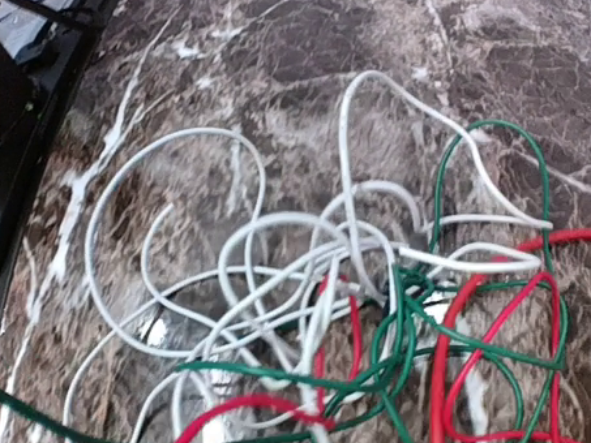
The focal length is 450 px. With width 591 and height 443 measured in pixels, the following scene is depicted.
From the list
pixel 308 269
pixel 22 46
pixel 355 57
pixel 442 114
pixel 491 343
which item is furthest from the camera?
pixel 22 46

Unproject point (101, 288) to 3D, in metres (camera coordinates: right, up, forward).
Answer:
(-0.076, -0.026, 0.163)

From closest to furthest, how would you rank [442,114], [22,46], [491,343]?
[491,343], [442,114], [22,46]

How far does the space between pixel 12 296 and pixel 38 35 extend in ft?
0.755

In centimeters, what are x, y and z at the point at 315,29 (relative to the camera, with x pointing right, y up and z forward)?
(1.0, 10.1, 22.1)

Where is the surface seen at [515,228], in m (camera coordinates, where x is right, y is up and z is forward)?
(0.075, -0.001, 0.141)

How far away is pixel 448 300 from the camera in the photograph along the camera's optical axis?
13.3 centimetres

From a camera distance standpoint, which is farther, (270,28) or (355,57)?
(270,28)

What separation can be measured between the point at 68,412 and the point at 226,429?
2.44 inches

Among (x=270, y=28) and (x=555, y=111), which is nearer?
(x=555, y=111)

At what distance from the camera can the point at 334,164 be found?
0.170 m

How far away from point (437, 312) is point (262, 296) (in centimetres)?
5.7

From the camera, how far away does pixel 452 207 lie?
0.150 m

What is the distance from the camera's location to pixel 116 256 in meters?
0.170

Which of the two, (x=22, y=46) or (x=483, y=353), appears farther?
(x=22, y=46)

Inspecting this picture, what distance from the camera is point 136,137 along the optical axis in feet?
0.674

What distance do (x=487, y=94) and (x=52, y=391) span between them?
21.2cm

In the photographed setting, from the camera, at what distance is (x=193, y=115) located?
0.668 ft

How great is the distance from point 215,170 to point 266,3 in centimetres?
12.8

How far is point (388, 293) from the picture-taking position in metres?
0.137

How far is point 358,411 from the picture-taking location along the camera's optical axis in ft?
0.398

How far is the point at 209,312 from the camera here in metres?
0.148
